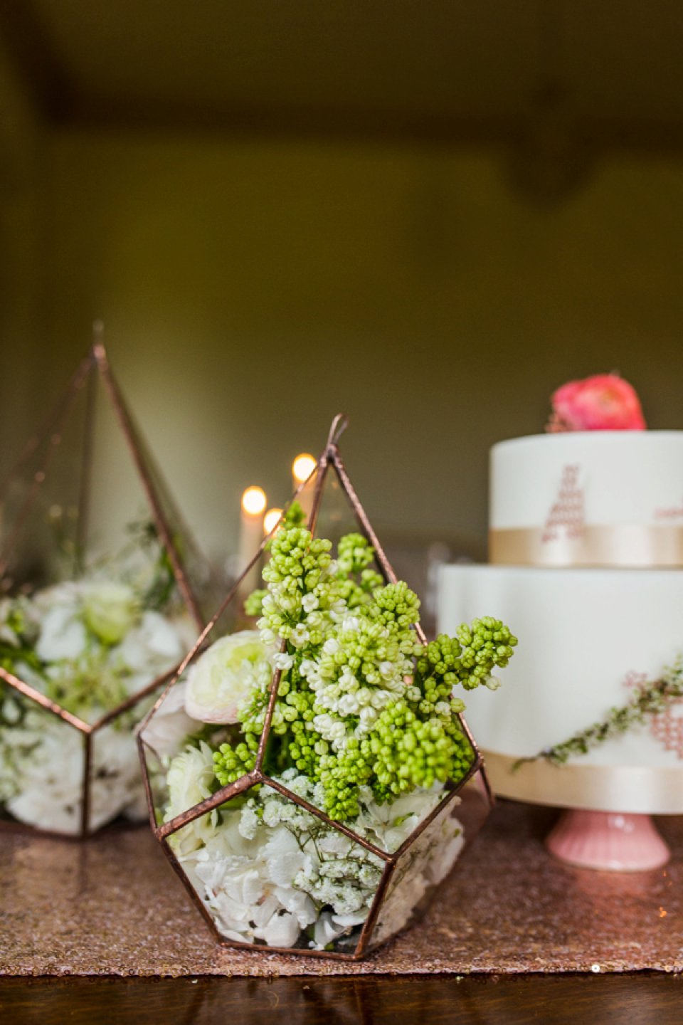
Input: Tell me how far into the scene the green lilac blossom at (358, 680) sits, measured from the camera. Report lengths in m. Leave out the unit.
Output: 0.559
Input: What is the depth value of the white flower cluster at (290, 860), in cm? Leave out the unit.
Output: 58.3
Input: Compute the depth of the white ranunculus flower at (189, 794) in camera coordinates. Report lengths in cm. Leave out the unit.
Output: 59.8
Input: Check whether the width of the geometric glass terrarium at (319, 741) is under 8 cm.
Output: No
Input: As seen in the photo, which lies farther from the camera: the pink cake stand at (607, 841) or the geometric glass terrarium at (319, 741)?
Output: pink cake stand
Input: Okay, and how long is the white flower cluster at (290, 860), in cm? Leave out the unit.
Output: 12.2
